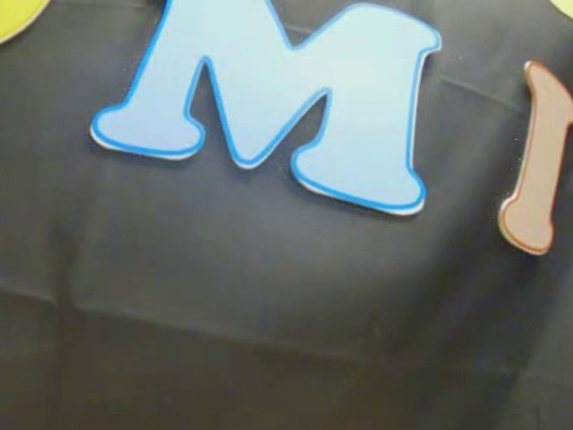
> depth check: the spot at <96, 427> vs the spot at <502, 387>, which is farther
spot at <502, 387>
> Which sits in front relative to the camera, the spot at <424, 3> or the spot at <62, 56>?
spot at <62, 56>
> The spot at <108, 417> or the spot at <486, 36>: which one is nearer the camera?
spot at <108, 417>
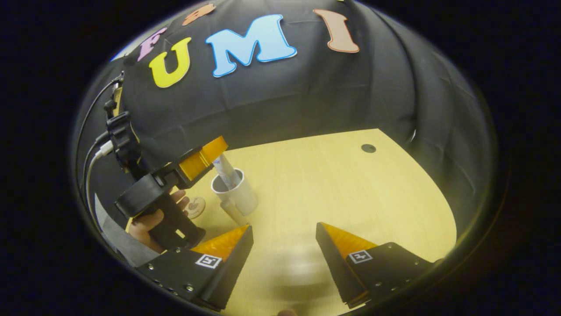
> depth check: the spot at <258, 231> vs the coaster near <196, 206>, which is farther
coaster near <196, 206>
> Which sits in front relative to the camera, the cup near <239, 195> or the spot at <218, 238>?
spot at <218, 238>
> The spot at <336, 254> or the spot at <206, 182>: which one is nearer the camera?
spot at <336, 254>
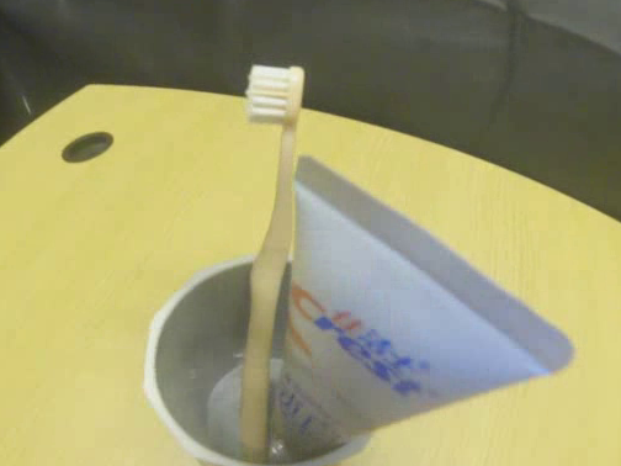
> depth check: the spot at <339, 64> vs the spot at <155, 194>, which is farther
spot at <339, 64>
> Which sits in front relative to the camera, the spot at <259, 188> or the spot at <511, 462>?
spot at <511, 462>
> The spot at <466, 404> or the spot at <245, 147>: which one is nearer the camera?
spot at <466, 404>
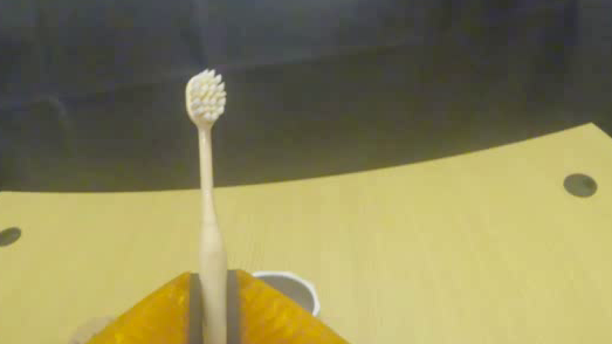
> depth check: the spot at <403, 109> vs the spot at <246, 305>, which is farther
spot at <403, 109>
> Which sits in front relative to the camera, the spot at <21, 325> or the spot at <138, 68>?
spot at <21, 325>
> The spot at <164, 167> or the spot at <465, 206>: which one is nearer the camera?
spot at <465, 206>
